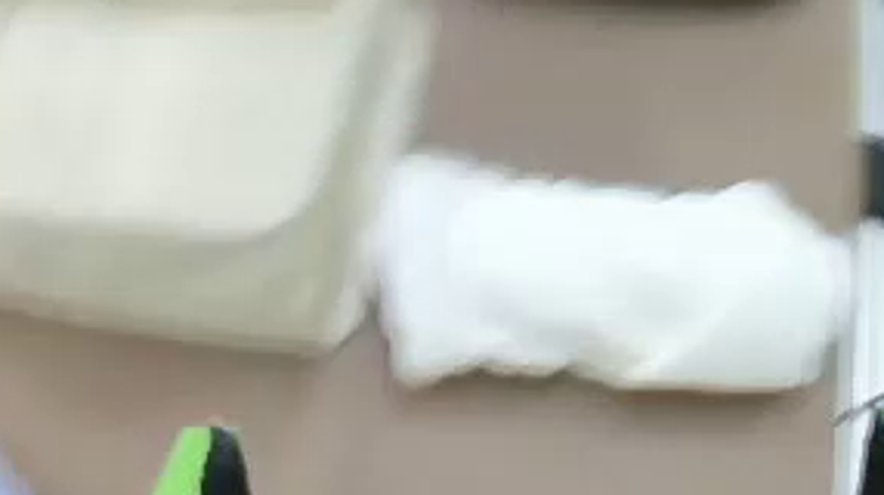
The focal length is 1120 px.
- the white towel at (x=629, y=286) est. width: 9.7 cm
- the white towel at (x=629, y=286) real-world length: 22.7 cm
